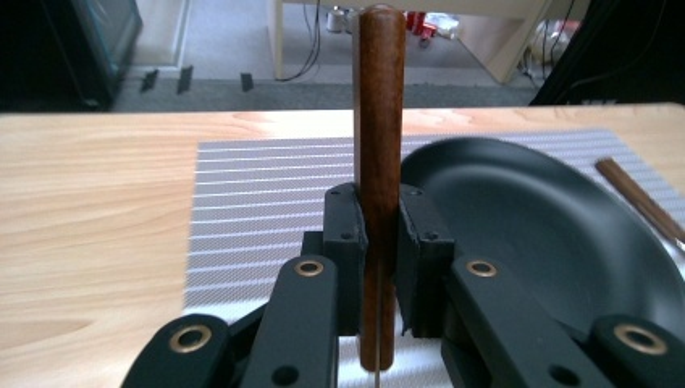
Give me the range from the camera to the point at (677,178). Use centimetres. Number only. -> 35.9
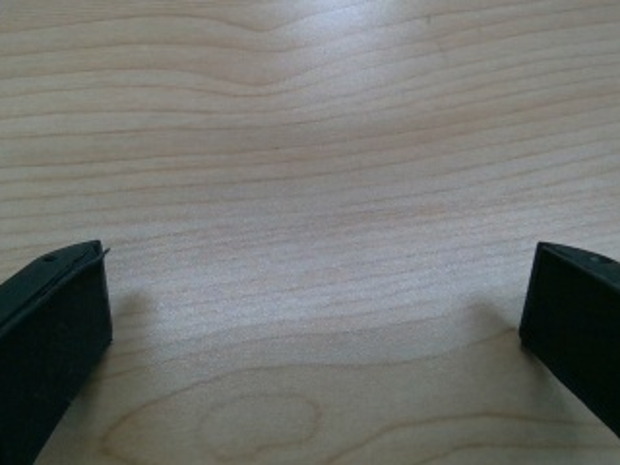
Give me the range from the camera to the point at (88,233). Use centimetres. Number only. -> 11.1
